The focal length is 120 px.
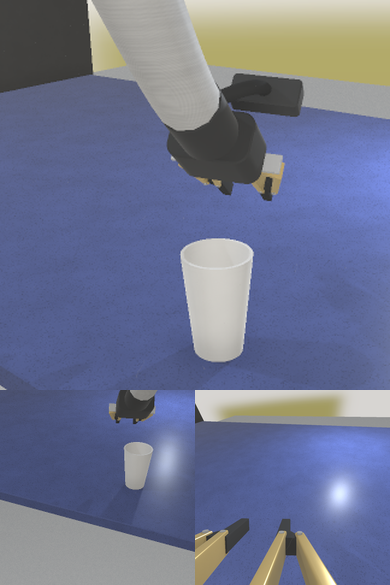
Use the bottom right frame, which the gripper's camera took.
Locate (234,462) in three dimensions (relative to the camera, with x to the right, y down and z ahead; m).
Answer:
(-0.236, -0.103, 0.502)

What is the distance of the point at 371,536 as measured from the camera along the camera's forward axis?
9.25 inches

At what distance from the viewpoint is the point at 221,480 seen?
41.2 centimetres

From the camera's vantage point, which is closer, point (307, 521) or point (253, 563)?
point (253, 563)

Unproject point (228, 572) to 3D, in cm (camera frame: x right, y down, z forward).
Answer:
(-10.8, 14.4, 20.7)

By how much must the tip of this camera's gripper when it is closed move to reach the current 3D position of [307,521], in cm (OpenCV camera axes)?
(6.4, 3.1, 12.3)

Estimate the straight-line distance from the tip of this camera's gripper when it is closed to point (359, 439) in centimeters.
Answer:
61.8

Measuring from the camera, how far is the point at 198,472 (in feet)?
1.516

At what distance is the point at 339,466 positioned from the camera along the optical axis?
16.71 inches

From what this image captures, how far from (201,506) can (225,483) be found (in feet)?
0.323

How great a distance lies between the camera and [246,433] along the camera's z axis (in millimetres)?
772

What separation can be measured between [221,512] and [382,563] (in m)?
0.347

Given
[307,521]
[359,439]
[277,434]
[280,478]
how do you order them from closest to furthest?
[307,521]
[280,478]
[359,439]
[277,434]

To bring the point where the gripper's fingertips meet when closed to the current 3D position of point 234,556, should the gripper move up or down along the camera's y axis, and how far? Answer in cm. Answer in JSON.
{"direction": "down", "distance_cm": 8.3}

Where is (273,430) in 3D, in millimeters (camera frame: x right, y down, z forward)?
(-123, -363, 785)

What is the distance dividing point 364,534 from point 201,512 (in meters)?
0.381

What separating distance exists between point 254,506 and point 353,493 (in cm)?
25.8

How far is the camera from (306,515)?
28.1 cm

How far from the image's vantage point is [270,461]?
484 mm

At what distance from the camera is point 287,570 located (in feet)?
0.668

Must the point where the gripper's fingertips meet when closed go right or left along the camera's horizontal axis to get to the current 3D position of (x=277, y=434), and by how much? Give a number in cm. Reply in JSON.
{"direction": "left", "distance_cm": 5.4}

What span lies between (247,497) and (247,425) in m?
0.804

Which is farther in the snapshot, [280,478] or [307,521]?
[280,478]

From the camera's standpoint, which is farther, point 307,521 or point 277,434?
point 277,434

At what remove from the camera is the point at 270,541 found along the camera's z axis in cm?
24.3

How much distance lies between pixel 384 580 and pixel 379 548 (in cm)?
4.9

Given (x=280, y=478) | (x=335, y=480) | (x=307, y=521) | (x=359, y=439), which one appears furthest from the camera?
(x=359, y=439)
